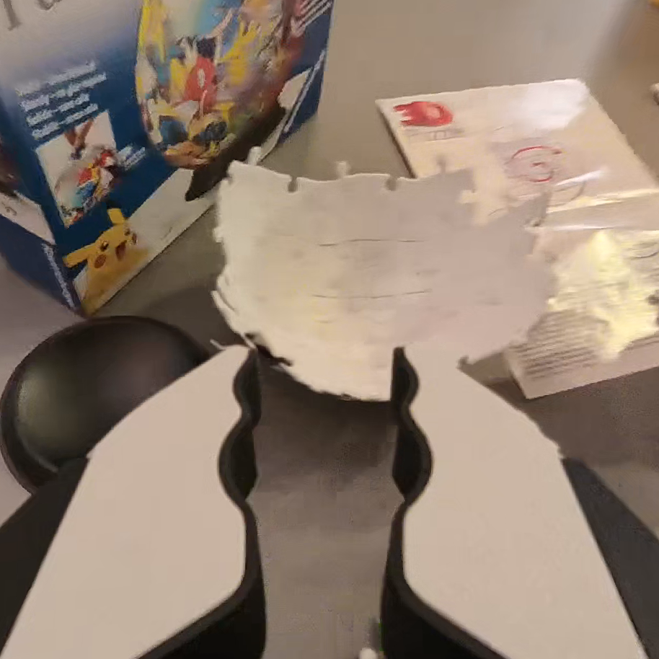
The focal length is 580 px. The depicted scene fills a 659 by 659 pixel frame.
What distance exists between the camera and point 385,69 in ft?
1.30

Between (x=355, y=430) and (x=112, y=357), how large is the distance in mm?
108

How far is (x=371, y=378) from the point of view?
0.767 feet

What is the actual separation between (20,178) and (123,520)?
0.525ft

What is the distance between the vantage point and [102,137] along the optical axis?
8.52 inches

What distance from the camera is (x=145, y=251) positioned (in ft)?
0.91

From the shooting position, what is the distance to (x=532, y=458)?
9.0 centimetres

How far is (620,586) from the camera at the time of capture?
0.07m

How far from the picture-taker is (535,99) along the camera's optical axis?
15.70 inches

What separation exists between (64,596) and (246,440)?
4.0 cm

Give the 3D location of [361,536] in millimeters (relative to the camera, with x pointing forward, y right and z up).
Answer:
(227, 13, -85)

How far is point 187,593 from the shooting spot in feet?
0.22

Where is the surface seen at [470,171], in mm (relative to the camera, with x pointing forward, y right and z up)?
(270, 63, 67)

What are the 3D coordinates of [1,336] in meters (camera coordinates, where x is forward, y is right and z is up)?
(0.255, -0.144, -0.005)

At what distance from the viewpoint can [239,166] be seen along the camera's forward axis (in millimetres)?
245
